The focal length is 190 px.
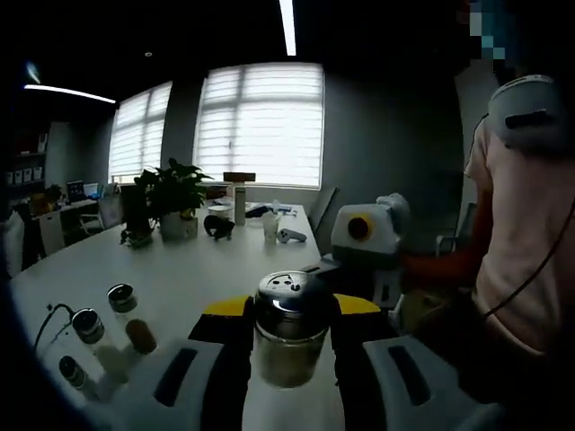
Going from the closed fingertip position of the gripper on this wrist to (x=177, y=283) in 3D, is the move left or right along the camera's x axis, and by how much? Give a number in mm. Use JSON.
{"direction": "left", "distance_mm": 320}

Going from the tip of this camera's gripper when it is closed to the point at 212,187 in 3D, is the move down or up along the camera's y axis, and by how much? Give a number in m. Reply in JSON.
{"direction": "up", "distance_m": 0.327}

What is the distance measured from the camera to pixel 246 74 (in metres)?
2.019

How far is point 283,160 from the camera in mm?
2243

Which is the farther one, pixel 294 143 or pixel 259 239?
pixel 294 143

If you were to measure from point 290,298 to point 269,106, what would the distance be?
2.480 m

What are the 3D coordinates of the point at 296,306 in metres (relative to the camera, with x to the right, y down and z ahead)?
(0.002, 0.046, 0.085)

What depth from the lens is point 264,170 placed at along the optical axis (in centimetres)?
228.2

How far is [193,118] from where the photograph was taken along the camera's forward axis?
2.125m

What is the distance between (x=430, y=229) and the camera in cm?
215.4

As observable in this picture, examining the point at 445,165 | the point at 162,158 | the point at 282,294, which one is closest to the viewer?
the point at 282,294

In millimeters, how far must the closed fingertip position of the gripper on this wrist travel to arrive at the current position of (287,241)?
720

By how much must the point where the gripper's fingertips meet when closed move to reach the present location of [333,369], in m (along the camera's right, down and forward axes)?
(0.069, 0.204, 0.100)

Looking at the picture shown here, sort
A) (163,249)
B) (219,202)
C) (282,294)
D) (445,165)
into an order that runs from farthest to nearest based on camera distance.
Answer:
(445,165), (219,202), (163,249), (282,294)

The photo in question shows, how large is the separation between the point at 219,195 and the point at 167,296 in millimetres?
1610

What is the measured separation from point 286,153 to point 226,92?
49.17 inches

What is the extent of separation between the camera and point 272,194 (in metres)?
2.297

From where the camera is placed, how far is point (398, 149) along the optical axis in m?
2.004

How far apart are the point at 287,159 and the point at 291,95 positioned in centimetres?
85.7

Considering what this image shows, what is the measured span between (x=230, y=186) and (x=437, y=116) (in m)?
2.920

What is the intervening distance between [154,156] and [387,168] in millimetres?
3355

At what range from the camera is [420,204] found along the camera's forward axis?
6.918 ft

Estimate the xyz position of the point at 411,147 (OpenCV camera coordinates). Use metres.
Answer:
(1.518, -0.848, 1.978)

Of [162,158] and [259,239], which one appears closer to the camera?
[259,239]

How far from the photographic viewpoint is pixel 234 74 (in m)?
2.022

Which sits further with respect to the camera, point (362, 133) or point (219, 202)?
point (362, 133)

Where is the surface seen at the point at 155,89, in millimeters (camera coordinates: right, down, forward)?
(-2360, -2137, 2047)
